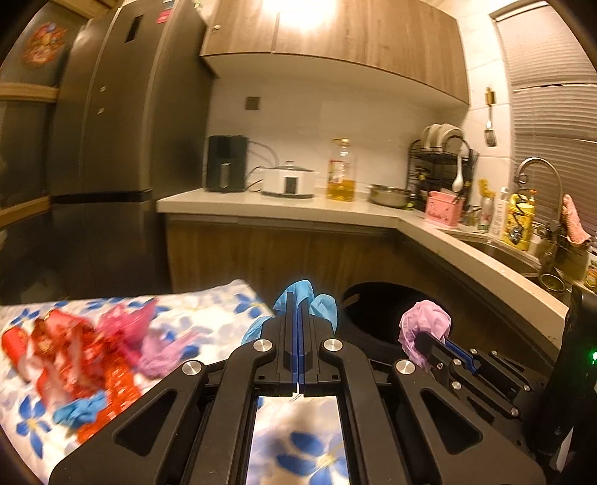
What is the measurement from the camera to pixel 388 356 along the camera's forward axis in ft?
0.94

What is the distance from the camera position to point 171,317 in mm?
399

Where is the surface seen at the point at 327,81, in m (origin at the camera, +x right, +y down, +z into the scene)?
(0.188, -1.018, 1.179)

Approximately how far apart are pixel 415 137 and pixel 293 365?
1669mm

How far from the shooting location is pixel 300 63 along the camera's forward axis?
0.94 m

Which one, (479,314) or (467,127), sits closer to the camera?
(479,314)

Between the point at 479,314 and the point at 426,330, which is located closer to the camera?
the point at 426,330

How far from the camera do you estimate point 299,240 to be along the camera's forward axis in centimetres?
90.5

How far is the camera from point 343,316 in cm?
35.2

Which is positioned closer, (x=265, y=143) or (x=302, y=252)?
(x=302, y=252)

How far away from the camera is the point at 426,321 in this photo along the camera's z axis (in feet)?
0.54

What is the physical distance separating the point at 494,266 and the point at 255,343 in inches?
21.90

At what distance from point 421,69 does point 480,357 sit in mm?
1383

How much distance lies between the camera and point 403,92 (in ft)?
3.60

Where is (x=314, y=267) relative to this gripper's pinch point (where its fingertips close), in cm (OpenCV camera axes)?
(7.1, 5.9, 81.2)

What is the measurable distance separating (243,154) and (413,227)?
35.61 inches

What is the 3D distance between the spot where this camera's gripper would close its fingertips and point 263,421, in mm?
211

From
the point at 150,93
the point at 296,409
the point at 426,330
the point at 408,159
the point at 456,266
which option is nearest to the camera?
the point at 426,330

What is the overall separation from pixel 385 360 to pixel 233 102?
1478 millimetres

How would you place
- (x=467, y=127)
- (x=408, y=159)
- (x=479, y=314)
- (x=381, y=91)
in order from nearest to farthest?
1. (x=479, y=314)
2. (x=467, y=127)
3. (x=381, y=91)
4. (x=408, y=159)

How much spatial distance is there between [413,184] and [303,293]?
1533 mm

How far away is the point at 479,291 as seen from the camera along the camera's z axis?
42.8cm

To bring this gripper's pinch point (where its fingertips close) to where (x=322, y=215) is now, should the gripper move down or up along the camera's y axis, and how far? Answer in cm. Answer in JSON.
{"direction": "up", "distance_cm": 14.2}

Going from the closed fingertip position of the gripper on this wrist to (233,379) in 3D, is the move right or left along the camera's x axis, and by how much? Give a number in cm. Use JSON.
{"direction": "left", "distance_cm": 2.0}

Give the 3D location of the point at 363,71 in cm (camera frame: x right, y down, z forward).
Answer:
(34.9, -91.0, 92.7)

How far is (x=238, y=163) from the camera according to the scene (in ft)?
3.67

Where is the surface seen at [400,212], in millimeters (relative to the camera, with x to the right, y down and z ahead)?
(514, -159, 1060)
